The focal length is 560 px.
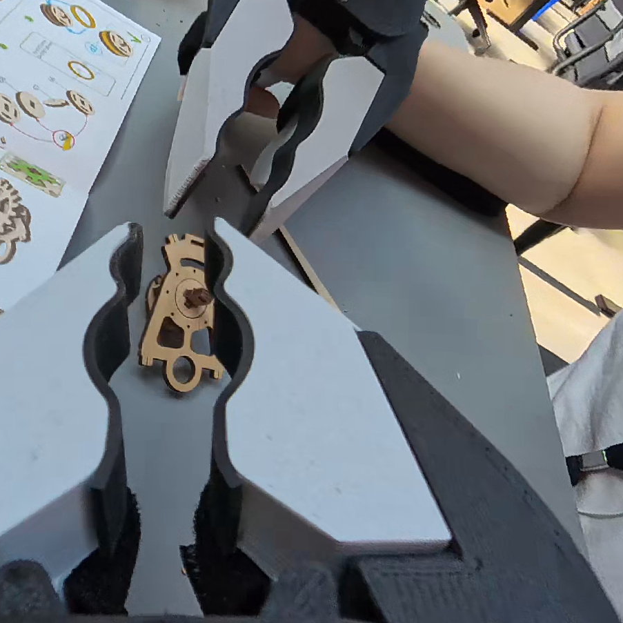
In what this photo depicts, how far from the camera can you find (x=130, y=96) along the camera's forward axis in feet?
0.891

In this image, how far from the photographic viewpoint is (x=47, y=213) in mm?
184

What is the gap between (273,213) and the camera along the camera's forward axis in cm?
22.1

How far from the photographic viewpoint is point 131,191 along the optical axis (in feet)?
0.785

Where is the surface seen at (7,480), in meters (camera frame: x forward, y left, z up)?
(0.065, 0.039, -0.022)

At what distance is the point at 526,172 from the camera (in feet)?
1.478

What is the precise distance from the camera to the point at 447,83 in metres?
0.400

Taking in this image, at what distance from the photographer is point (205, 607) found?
0.565ft

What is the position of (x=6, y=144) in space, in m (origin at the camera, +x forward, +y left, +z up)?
(0.203, 0.128, 0.070)

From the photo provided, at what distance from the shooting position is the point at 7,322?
0.088m

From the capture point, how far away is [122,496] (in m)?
0.079

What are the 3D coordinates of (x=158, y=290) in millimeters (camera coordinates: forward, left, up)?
(204, 61, 8)
